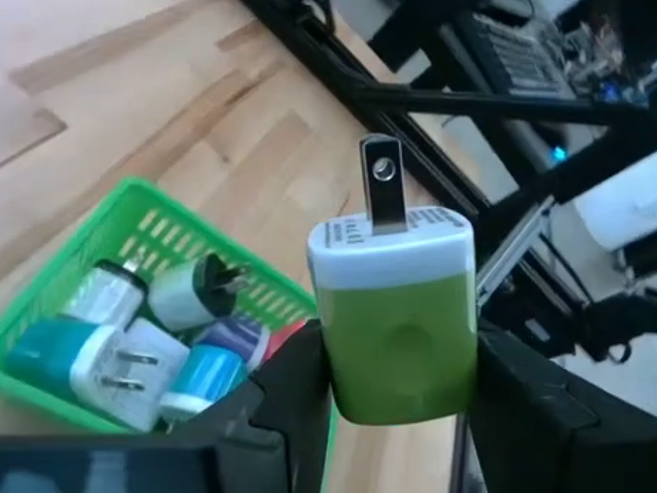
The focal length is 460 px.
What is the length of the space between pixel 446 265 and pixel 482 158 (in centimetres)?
70.2

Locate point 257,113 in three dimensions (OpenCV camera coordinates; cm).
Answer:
(-6.3, -11.9, 41.9)

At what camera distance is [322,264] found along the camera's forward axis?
77 mm

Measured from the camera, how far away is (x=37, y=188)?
259mm

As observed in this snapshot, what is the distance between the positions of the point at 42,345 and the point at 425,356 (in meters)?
0.166

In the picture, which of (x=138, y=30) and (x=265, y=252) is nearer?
(x=265, y=252)

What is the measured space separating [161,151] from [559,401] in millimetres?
315

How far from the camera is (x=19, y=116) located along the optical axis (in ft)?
0.897

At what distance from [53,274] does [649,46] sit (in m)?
0.286

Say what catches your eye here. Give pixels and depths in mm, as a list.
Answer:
- green-and-white plug adapter [394, 315]: 78 mm

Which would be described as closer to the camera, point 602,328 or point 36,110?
point 36,110

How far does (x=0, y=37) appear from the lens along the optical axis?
0.290 metres

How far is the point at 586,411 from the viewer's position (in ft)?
0.199

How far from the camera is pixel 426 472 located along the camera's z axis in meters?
0.337

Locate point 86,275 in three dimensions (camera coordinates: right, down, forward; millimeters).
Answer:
(-115, 14, 225)

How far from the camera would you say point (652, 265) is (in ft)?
14.003

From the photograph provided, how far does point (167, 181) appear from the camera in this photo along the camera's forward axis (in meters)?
0.317

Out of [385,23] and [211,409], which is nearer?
[211,409]
